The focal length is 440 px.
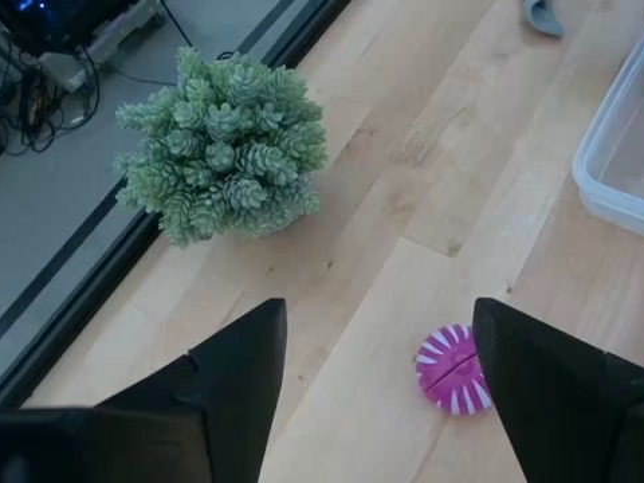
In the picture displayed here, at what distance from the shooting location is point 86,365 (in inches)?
14.54

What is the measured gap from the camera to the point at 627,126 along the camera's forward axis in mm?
339

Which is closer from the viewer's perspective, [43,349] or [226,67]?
[226,67]

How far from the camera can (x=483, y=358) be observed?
0.099 m

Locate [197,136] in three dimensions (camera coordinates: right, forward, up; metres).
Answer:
(-0.078, 0.278, 0.066)

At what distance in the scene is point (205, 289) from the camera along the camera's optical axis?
0.374 meters

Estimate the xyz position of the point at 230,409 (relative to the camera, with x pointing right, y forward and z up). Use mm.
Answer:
(-14, 67, -26)

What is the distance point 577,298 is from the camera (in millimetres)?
290

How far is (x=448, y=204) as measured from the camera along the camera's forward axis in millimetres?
350

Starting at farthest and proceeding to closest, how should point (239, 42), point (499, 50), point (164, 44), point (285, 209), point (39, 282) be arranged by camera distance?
1. point (164, 44)
2. point (239, 42)
3. point (39, 282)
4. point (499, 50)
5. point (285, 209)

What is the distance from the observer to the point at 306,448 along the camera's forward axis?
0.958 ft

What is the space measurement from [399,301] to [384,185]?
0.107 meters

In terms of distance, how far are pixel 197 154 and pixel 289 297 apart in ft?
0.431

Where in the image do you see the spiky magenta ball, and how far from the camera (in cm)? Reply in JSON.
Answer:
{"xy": [454, 369], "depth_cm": 25.6}

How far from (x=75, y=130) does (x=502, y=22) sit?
213.4cm

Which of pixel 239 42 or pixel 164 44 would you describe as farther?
pixel 164 44

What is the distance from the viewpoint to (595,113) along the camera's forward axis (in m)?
0.355

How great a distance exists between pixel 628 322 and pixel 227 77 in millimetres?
310
